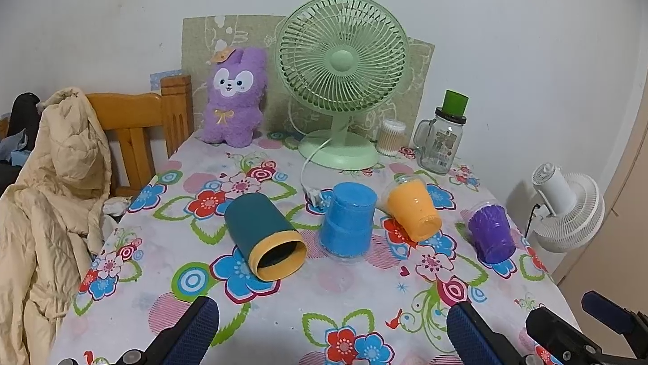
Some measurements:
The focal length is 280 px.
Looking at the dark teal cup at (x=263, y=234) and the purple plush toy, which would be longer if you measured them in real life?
the purple plush toy

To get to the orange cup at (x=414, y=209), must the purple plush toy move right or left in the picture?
right

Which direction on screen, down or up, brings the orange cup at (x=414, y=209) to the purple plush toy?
up

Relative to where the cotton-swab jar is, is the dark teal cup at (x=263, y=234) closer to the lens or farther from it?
closer

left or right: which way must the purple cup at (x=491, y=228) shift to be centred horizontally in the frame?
left

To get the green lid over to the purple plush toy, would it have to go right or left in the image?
left

